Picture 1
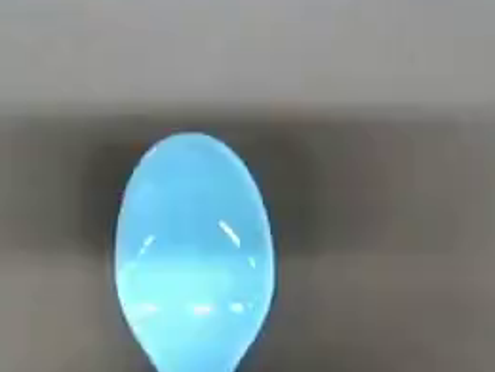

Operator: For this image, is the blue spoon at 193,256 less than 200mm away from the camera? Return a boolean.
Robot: True
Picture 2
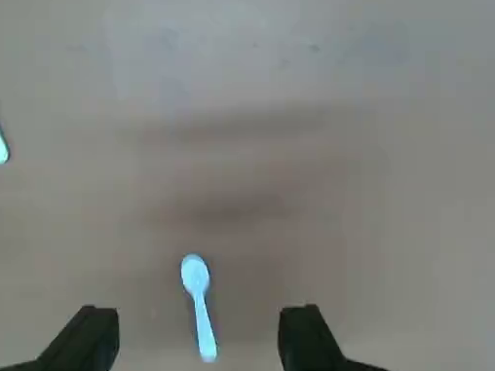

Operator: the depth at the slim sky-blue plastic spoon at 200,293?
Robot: 463mm
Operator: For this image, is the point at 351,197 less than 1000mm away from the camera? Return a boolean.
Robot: True
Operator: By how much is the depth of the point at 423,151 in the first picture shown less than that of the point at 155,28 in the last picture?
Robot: 223mm
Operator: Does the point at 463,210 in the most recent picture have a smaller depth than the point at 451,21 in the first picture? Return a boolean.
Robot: False
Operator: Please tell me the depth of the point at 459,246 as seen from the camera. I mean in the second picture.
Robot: 475mm
